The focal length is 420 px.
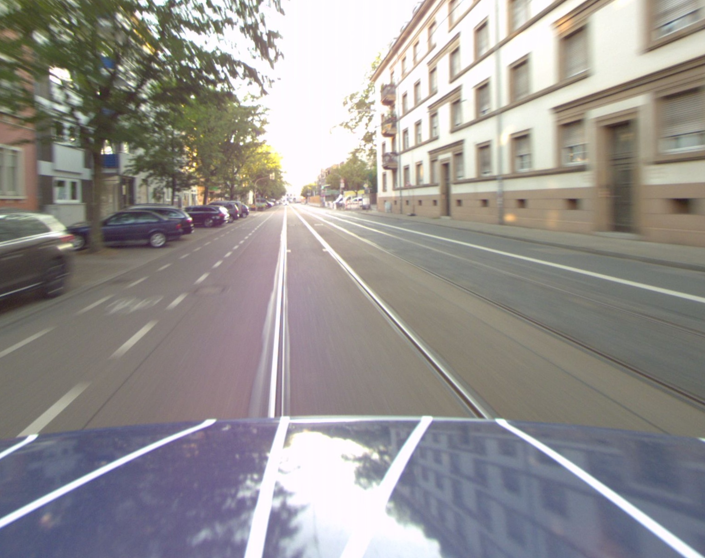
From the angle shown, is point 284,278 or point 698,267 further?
point 698,267

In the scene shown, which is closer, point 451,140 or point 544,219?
point 544,219

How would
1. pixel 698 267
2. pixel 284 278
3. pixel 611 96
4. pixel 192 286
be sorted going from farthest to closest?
1. pixel 611 96
2. pixel 698 267
3. pixel 284 278
4. pixel 192 286

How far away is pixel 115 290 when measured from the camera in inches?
328

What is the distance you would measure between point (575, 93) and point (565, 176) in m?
3.00

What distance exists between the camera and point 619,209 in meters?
14.9

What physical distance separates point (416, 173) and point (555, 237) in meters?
18.9

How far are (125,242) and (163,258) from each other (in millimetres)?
2197

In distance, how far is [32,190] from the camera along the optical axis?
15.4 m

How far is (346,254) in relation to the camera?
12882mm

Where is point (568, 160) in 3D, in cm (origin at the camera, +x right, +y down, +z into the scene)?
(799, -457, 1686)

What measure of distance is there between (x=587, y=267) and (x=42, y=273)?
11426 millimetres

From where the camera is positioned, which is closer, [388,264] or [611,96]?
[388,264]

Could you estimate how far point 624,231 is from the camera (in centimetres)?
1479

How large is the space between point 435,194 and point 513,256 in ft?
60.8

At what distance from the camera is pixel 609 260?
12.3m

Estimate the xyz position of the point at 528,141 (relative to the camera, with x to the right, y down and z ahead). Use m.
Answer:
(7.56, -6.11, 19.08)

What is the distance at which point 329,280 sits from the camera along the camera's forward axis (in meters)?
8.85

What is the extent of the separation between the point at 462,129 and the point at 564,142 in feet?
29.5

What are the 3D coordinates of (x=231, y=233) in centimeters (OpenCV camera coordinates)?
(-669, -249, 2214)

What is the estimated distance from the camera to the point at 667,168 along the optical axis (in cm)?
1266

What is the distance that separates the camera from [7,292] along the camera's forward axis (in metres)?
5.48

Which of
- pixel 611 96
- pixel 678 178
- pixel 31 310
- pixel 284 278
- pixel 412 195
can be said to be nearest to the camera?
pixel 31 310
